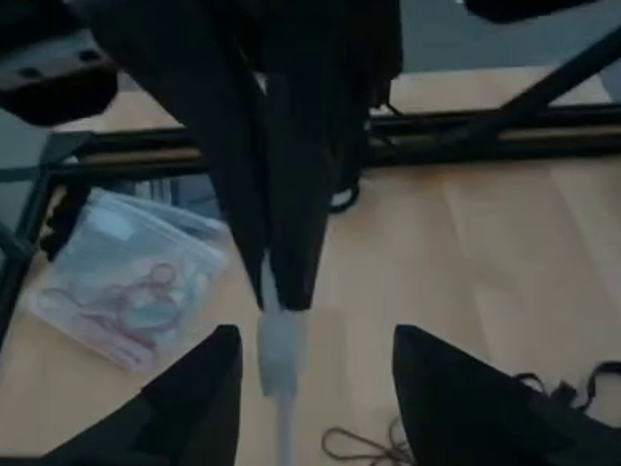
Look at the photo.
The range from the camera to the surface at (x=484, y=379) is 8.0 centimetres.
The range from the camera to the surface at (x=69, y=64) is 14.7 centimetres.
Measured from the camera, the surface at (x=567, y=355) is 47.8 centimetres away.
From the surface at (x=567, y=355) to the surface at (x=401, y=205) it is 22.6 centimetres.
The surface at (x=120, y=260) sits 53.1 centimetres from the camera.
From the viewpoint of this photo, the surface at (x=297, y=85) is 11.5 centimetres away.
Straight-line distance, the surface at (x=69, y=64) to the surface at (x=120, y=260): 41.3 centimetres.
